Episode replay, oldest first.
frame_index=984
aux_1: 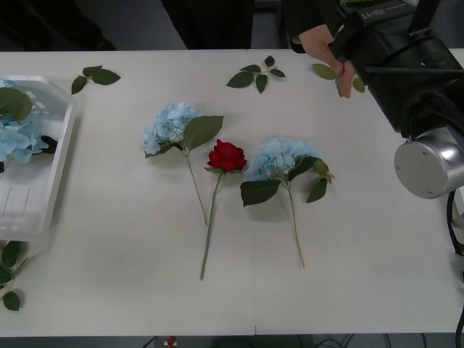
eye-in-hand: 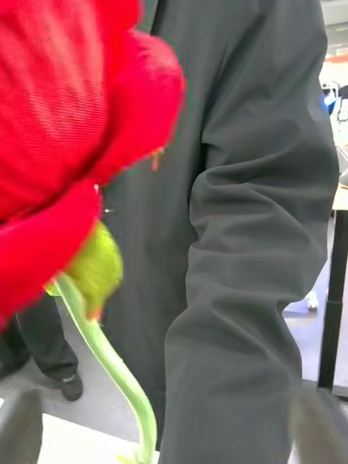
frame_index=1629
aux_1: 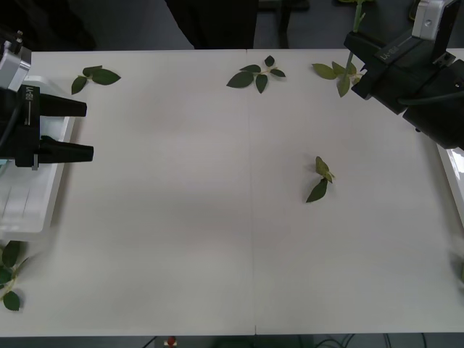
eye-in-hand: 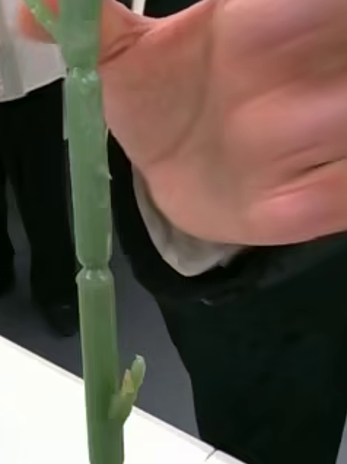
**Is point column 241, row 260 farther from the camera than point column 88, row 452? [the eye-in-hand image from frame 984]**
Nope.

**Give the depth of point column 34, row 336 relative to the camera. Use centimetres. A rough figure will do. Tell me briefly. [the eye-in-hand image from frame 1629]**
169 cm or so.

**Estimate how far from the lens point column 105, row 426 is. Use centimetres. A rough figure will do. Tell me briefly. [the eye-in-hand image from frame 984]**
About 148 cm.

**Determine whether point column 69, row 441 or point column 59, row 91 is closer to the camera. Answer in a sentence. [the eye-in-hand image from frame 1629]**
That would be point column 69, row 441.

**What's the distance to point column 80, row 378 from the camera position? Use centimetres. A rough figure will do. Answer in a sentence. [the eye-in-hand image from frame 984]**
The camera is 170 cm from point column 80, row 378.

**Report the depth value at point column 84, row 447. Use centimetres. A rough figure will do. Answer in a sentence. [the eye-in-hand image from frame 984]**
The camera is 50 cm from point column 84, row 447.

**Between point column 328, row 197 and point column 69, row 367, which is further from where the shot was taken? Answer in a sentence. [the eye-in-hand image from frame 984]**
The more distant is point column 69, row 367.

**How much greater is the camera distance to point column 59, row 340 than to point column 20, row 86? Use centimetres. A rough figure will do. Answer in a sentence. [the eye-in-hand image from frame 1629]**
The gap is 33 cm.

